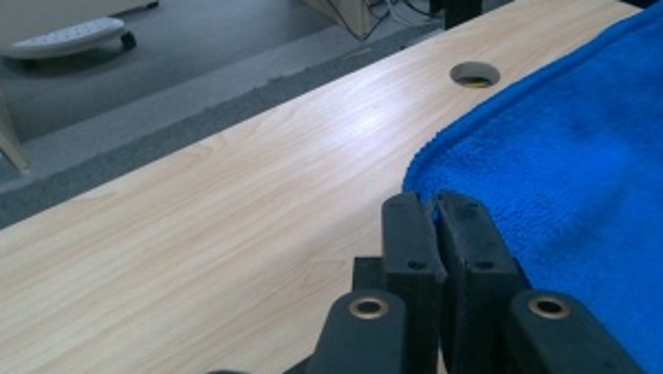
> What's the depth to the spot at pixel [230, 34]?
About 1.827 meters
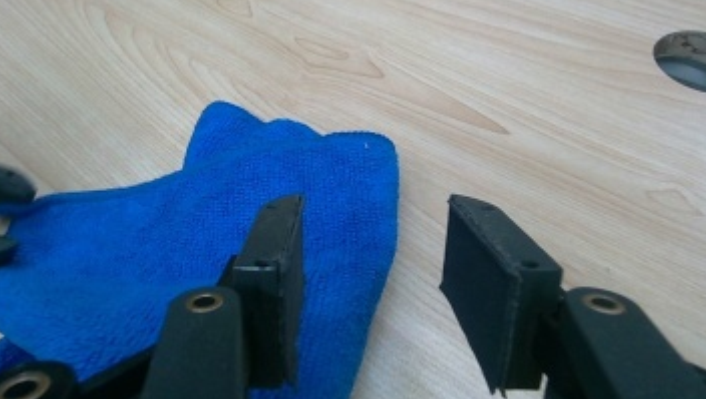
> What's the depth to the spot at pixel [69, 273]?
About 0.173 meters
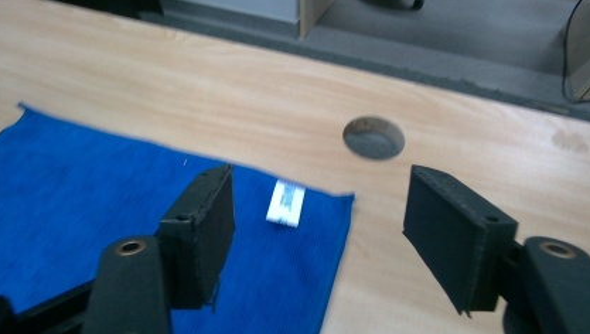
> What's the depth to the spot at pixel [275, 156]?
About 0.239 meters
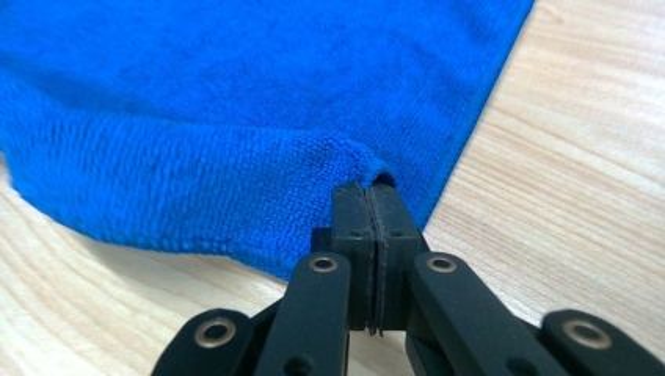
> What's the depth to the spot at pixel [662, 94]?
About 0.134 meters
